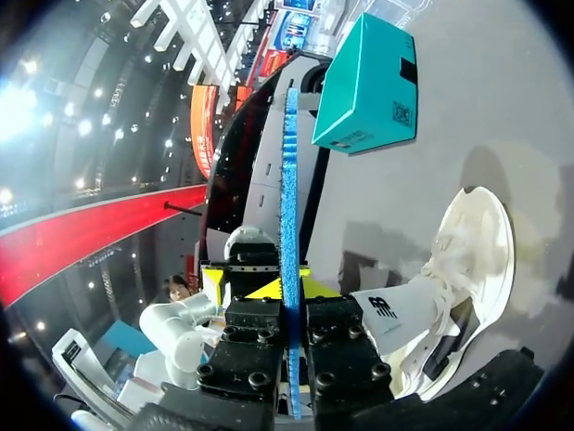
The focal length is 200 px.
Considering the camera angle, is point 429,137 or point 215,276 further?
point 429,137

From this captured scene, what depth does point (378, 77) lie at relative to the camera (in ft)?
0.875

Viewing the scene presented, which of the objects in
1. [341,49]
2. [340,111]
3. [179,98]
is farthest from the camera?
[179,98]

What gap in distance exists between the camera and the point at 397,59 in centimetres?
26.0

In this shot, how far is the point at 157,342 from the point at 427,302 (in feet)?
1.849

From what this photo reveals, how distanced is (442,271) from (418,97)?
1.140ft

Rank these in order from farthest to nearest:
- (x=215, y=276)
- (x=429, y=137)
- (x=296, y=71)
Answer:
(x=296, y=71)
(x=429, y=137)
(x=215, y=276)

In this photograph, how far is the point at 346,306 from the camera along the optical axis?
78 mm

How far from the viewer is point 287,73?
225.3 centimetres

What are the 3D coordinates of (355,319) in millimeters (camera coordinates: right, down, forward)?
(29, 44, 72)

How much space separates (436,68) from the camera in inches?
8.13

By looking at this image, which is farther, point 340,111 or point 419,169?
point 340,111

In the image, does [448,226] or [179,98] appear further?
[179,98]

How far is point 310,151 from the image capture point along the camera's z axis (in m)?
2.526

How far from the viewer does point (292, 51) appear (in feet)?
16.082

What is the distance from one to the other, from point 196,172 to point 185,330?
6.416m

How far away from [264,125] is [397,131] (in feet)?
7.802

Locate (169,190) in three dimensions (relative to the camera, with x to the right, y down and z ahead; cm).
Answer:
(-393.2, -77.4, 570.1)

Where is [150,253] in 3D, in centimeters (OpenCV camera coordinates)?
(-474.1, 135.5, 558.1)

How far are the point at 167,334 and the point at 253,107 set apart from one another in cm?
265.0

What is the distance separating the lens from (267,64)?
5.182m

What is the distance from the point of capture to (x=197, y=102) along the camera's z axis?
5282 millimetres

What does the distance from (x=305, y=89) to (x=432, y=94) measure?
253.0 cm
